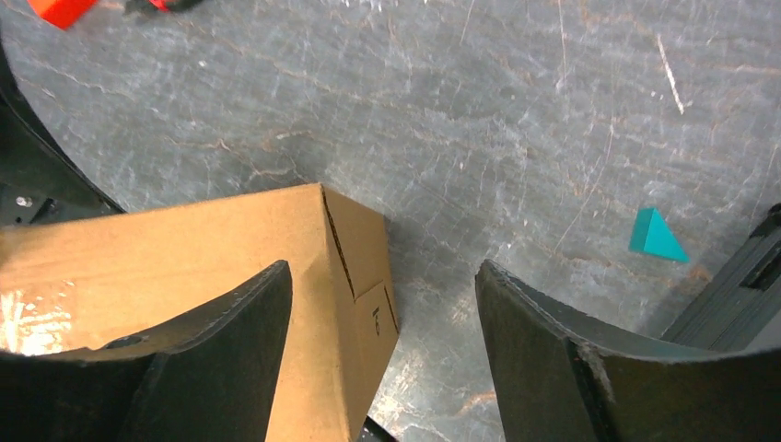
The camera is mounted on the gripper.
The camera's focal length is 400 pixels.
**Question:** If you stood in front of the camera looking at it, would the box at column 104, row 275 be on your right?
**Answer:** yes

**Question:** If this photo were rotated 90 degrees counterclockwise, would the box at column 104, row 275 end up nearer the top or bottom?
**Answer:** bottom

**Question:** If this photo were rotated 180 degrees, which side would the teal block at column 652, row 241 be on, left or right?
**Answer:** left

